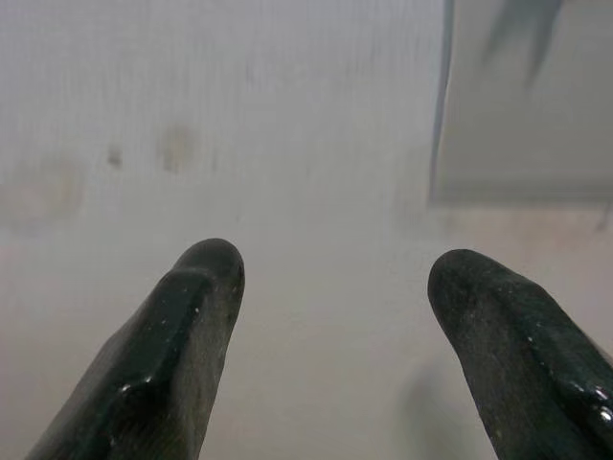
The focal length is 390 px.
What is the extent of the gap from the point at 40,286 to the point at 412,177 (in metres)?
0.27

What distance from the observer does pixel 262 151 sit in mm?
217

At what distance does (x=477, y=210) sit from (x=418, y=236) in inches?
1.38

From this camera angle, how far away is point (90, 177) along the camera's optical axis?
23.7 cm

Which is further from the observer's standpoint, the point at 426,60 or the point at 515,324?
the point at 426,60

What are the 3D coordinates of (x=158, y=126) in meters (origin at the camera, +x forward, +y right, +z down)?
(0.218, -0.085, -0.058)

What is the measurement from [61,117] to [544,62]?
25.6 centimetres

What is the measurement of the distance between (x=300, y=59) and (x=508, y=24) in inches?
3.83

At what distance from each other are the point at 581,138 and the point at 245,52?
0.569ft

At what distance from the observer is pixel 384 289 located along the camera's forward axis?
0.797 ft

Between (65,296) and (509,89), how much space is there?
309 millimetres

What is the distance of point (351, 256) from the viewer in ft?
0.78

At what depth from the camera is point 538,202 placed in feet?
0.69

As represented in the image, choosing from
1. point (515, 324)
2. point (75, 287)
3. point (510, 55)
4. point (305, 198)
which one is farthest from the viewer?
point (75, 287)

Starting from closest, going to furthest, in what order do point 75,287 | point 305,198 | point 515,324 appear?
point 515,324 < point 305,198 < point 75,287

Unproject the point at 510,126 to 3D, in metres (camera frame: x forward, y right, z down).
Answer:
(0.193, 0.100, -0.052)

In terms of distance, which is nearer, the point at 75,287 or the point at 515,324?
the point at 515,324

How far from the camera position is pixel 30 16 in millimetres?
202

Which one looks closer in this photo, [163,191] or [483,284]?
[483,284]

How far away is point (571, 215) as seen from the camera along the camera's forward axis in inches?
8.25

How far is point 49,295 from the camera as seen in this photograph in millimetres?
280

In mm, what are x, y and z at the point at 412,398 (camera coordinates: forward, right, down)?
(277, 73, 120)

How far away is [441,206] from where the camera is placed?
0.22m
